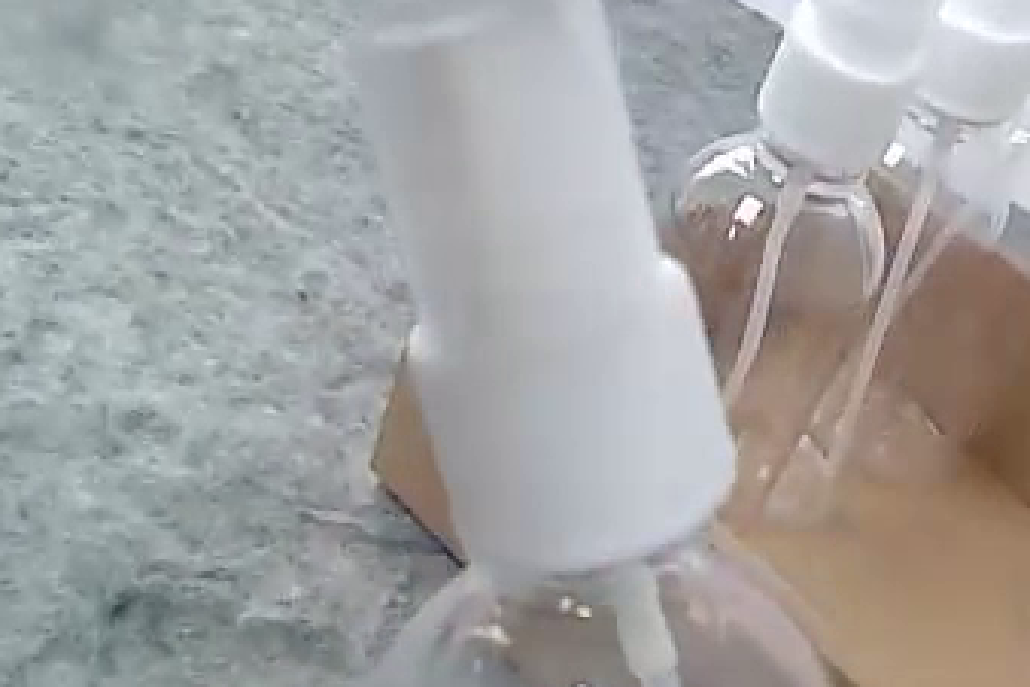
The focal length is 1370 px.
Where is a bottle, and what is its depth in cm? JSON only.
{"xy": [776, 217], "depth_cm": 22.8}
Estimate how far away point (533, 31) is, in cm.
10.0
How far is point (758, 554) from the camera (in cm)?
30.8
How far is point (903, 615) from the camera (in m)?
0.312
